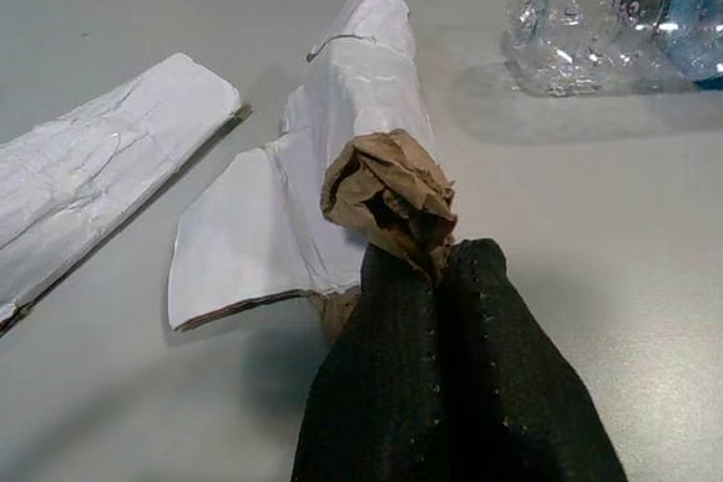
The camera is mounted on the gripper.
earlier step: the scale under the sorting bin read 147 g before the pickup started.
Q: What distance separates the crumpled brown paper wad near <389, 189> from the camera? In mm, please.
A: 81
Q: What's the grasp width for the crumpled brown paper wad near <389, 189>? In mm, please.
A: 22
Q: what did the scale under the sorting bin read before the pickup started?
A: it read 147 g.
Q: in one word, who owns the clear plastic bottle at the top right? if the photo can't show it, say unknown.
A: unknown
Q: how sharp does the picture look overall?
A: a bit soft and grainy
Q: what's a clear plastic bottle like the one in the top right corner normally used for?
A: it's normally used for holding drinks such as water.
